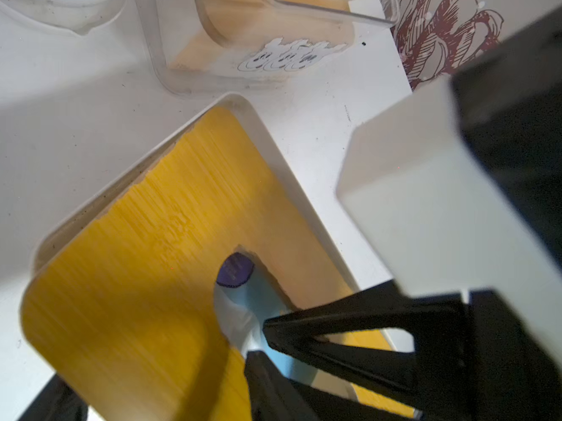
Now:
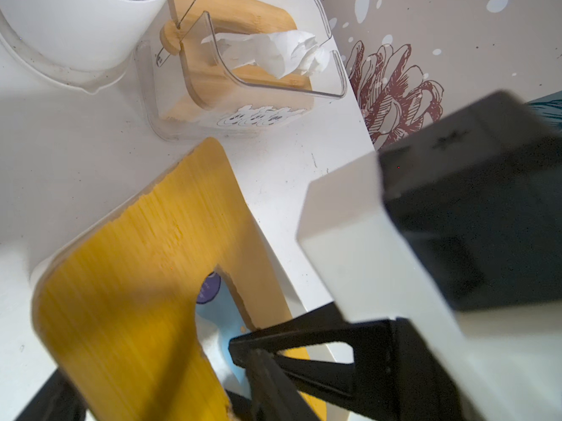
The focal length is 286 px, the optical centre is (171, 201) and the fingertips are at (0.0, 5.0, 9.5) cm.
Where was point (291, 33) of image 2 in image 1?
out of view
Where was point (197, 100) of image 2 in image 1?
[214, 35]
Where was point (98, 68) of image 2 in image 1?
[90, 1]
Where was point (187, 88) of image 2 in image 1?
[200, 20]
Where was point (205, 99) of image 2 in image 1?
[223, 32]
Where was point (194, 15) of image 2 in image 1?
out of view
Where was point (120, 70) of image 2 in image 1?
[117, 7]
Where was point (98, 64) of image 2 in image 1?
out of view
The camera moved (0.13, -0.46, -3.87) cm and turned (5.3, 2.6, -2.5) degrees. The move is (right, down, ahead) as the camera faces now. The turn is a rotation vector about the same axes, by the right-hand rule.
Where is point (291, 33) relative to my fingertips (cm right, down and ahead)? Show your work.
In image 1: out of view, so can't triangulate
Estimated depth ≈ 20.2 cm
Right of the camera ≈ 8.6 cm
Down from the camera ≈ -11.2 cm
Offset = (right, down, depth) - fingertips = (8.6, -11.2, 20.2) - (0.0, 5.0, 9.5) = (8.6, -16.2, 10.7) cm
Would closing now pinch that exact spot? no
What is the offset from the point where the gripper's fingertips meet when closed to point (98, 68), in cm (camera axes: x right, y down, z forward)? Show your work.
In image 1: (90, 1)
Lens distortion: small
Without the rotation = (90, 1) rotated by (-5.3, -2.6, 2.5) degrees = (89, 33)
Shift in y = 33 - 68 = -35 px
Pixels from centre = 33 - 201 = -168 px
Depth = (focal length * move down - pixels from centre * move ahead) / shift = (286 * (-0.46) - (-168) * (-3.87)) / (-35) = (-131.56 - 650.16) / (-35) = -781.72 / (-35) = 22.3 cm
Right of the camera ≈ -5.6 cm
Down from the camera ≈ -9.7 cm
Offset = (right, down, depth) - fingertips = (-5.6, -9.7, 22.3) - (0.0, 5.0, 9.5) = (-5.6, -14.7, 12.8) cm
Would closing now pinch that exact spot? no
